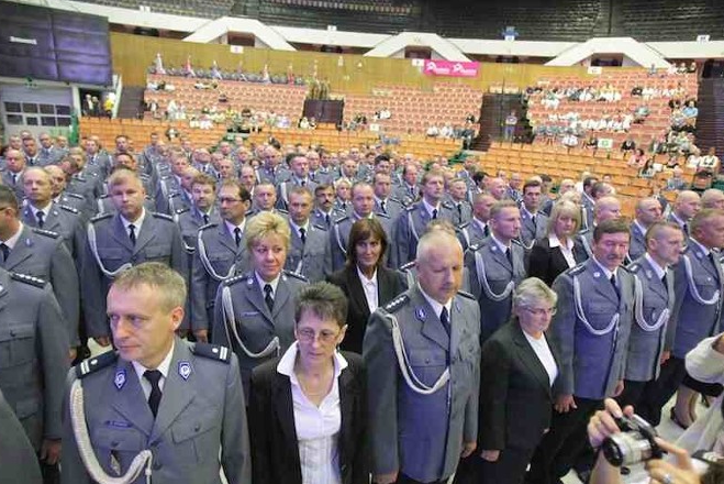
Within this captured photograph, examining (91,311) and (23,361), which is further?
(91,311)

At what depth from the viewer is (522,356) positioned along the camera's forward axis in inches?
89.7

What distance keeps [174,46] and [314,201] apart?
20.1 meters

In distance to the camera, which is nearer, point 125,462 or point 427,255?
point 125,462

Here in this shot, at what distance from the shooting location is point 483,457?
2309mm

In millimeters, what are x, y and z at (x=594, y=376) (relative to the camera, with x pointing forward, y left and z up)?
(2722, -1444, -838)

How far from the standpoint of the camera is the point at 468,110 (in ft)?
68.3

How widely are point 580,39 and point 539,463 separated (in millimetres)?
28944

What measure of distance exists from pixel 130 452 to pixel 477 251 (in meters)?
2.99

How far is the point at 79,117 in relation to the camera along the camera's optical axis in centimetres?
1765

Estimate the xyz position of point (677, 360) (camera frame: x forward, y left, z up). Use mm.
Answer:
(3474, -2493, -939)

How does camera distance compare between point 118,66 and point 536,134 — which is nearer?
point 536,134

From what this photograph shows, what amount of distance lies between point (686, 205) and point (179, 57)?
2262 centimetres

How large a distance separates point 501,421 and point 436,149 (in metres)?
15.7

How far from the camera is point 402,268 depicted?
381cm

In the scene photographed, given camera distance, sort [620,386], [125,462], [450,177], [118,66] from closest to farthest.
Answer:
[125,462]
[620,386]
[450,177]
[118,66]

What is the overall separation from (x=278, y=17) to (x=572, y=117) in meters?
19.2

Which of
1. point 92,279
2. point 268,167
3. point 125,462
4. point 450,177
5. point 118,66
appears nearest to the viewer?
point 125,462

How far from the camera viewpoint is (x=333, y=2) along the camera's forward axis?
29.3 metres

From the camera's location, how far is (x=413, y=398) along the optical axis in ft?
6.77

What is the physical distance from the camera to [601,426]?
120 cm

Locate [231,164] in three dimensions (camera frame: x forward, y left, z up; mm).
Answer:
(7538, 2171, 1271)

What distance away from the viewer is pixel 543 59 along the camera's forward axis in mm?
27135
